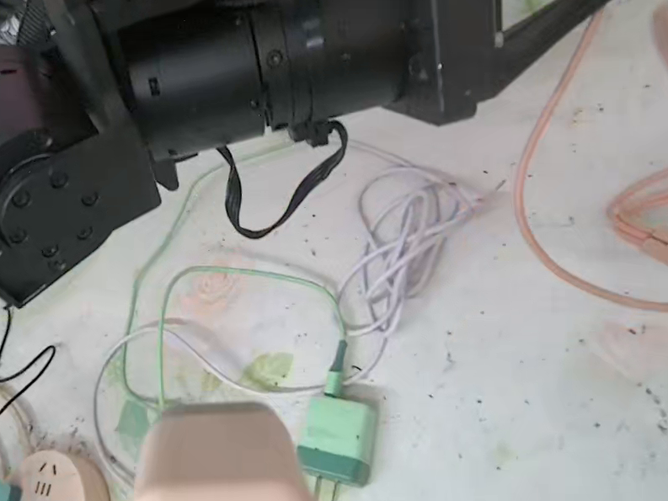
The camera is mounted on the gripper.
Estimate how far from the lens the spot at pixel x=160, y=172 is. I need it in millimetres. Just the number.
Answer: 224
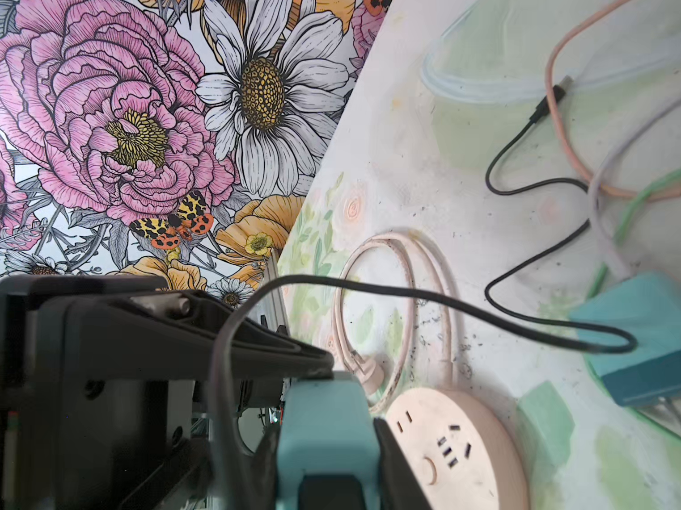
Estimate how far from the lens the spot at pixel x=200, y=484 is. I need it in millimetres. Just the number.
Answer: 126
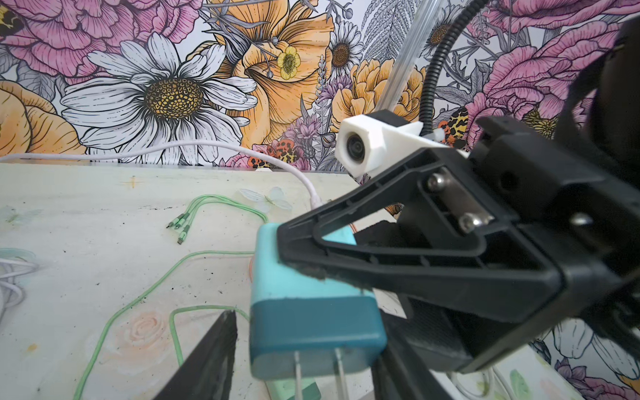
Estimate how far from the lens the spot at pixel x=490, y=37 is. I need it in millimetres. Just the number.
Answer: 558
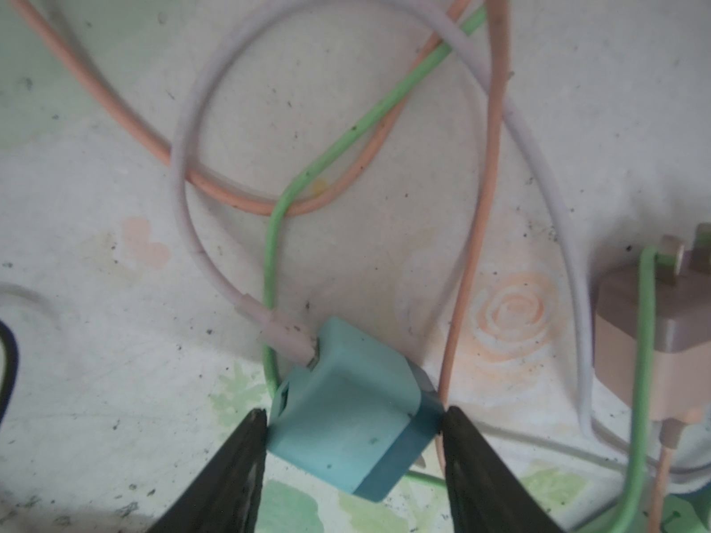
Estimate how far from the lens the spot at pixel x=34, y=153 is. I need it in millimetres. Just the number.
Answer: 87
